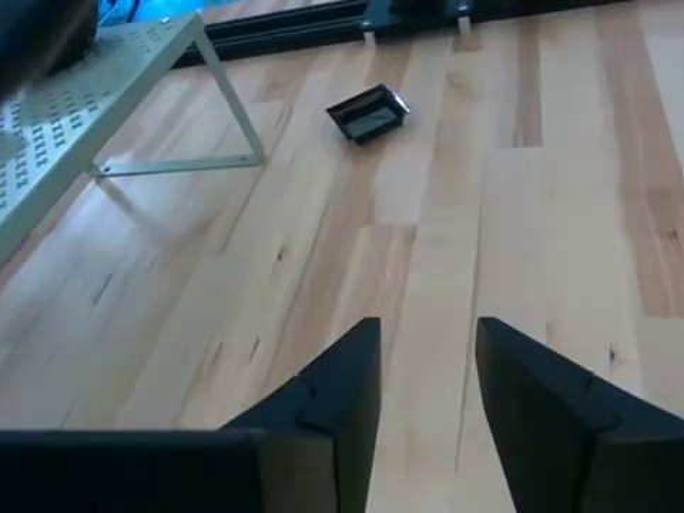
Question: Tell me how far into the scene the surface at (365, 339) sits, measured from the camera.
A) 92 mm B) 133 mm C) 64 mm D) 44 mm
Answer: A

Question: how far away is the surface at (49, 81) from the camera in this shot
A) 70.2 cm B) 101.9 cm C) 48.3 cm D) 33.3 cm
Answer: D

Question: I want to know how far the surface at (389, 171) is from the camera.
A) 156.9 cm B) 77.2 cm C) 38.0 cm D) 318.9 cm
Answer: C

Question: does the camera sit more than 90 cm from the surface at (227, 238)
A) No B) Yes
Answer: A

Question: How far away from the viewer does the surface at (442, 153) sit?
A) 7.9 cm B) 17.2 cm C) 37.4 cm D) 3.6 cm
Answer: C

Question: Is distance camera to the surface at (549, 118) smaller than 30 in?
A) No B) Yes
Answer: B

